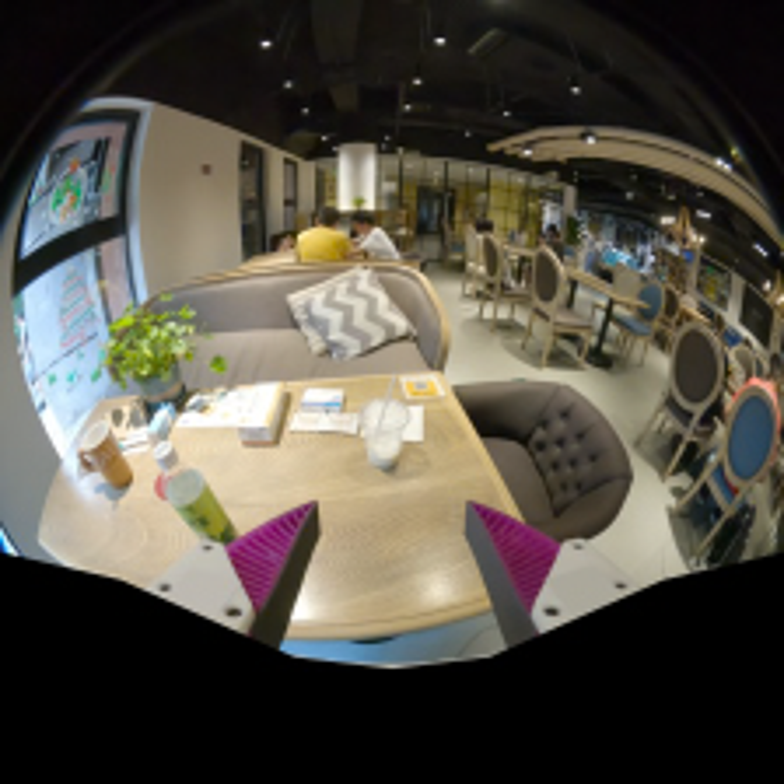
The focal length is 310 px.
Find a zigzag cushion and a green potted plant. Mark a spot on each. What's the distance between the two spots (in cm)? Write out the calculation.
Zigzag cushion: at (344, 316), depth ~ 135.2 cm
Green potted plant: at (152, 341), depth ~ 55.3 cm
Gap in the image plane ~ 41.8 cm
Depth gap = 135.2 - 55.3 = 79.9 cm
Straight-line distance = sqrt(gap in the image plane**2 + depth gap**2) = sqrt(41.8**2 + 79.9**2) = 90.2 cm
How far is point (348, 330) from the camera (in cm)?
134.6
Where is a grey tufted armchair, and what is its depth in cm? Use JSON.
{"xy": [554, 449], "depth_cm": 85.0}
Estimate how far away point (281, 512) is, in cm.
46.0
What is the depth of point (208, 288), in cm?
141.6
